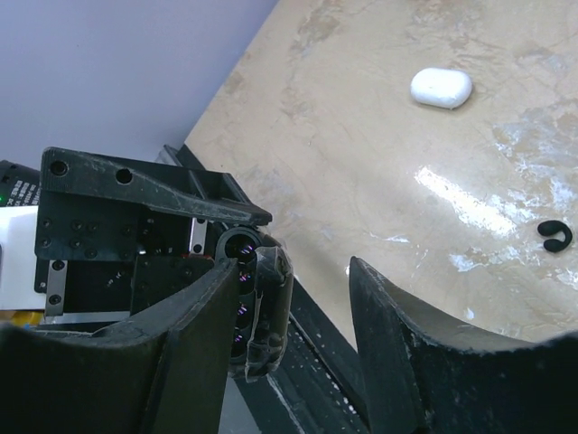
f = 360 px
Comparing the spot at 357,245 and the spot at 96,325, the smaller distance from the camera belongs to the spot at 96,325.
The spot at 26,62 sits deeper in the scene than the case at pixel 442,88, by 15.8 centimetres.
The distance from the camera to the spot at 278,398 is 40.5 centimetres.
